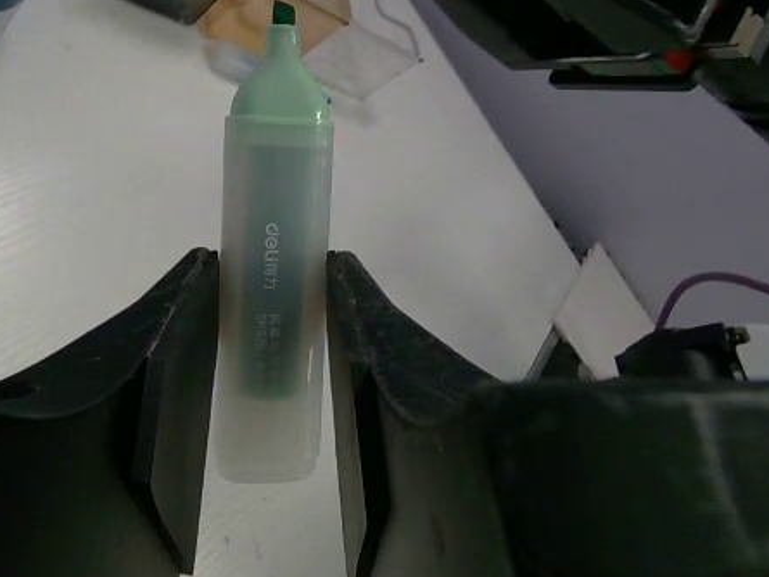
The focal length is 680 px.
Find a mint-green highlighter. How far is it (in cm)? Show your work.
Location: (277, 204)
Edges: (266, 481), (283, 3)
Apparent span = √((283 - 266)² + (481 - 3)²) = 478 px
True span ≈ 10.4 cm
Depth = focal length · true span / apparent span = 680 · 10.4 / 478 = 14.8 cm
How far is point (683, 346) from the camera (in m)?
0.425
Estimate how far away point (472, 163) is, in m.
0.638
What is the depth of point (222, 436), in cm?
14.5
